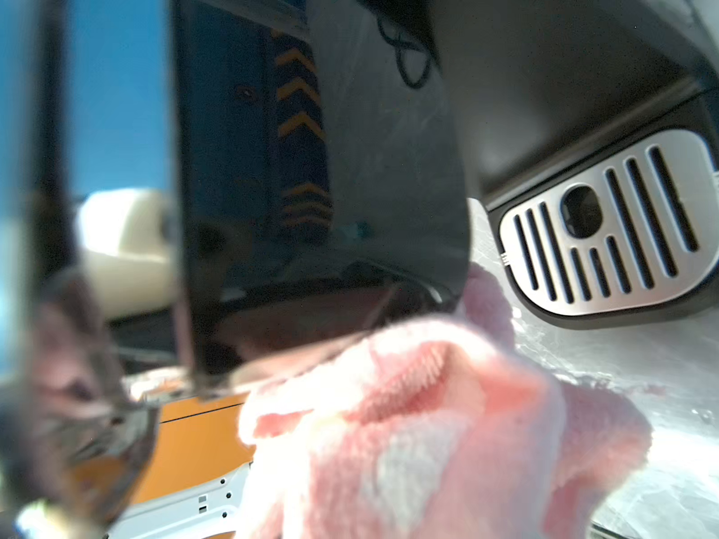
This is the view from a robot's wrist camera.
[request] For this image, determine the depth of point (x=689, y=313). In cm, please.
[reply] 14.2
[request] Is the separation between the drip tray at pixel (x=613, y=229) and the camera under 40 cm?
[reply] Yep
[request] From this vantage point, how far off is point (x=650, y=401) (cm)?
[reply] 15.9
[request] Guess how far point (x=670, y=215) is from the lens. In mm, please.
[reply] 143
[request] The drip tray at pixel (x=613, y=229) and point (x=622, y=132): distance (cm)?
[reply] 4.9
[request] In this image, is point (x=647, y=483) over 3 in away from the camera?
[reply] Yep
